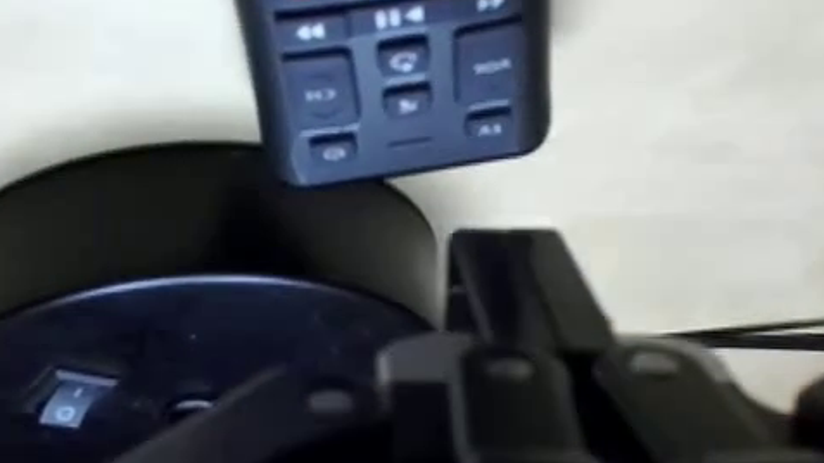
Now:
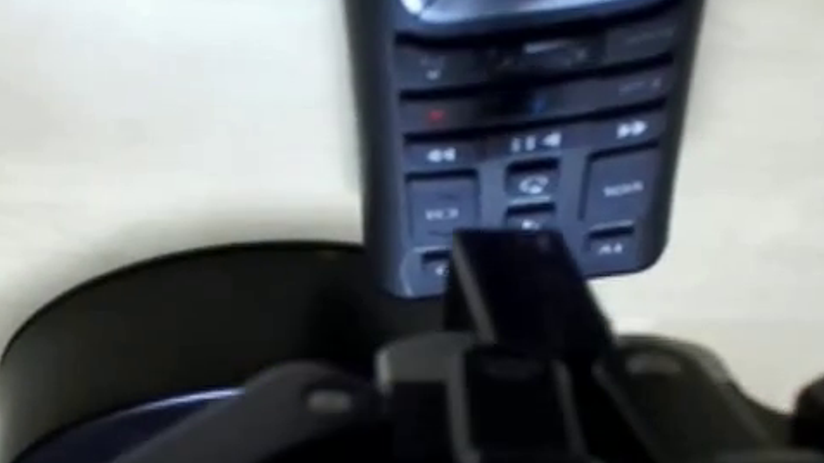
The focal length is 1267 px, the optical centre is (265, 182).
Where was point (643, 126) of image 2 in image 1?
[501, 0]
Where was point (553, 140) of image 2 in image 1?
[417, 15]
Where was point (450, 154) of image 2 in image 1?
[319, 31]
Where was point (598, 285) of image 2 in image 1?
[502, 184]
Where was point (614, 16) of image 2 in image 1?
out of view
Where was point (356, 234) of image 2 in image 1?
[255, 131]
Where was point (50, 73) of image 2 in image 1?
out of view
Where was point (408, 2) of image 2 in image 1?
out of view
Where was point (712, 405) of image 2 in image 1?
on the gripper
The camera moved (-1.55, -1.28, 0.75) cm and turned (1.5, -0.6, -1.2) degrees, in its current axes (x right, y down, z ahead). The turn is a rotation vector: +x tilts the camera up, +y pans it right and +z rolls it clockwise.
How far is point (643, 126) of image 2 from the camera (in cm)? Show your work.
In image 1: (501, 0)
Lens distortion: small
Without the rotation = (501, 0) rotated by (-1.5, 0.6, 1.2) degrees = (517, 39)
Shift in x = 517 − 643 = -126 px
Pixels from centre = 517 − 265 = 252 px
Depth = (focal length × move right − pixels from centre × move ahead) / shift = (1267 × (-1.55) − 252 × 0.75) / (-126) = (-1963.85 − 189) / (-126) = -2152.85 / (-126) = 17.1 cm
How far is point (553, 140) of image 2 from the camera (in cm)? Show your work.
In image 1: (417, 15)
Lens distortion: small
Without the rotation = (417, 15) rotated by (-1.5, 0.6, 1.2) degrees = (433, 52)
Shift in x = 433 − 553 = -120 px
Pixels from centre = 433 − 265 = 168 px
Depth = (focal length × move right − pixels from centre × move ahead) / shift = (1267 × (-1.55) − 168 × 0.75) / (-120) = (-1963.85 − 126) / (-120) = -2089.85 / (-120) = 17.4 cm
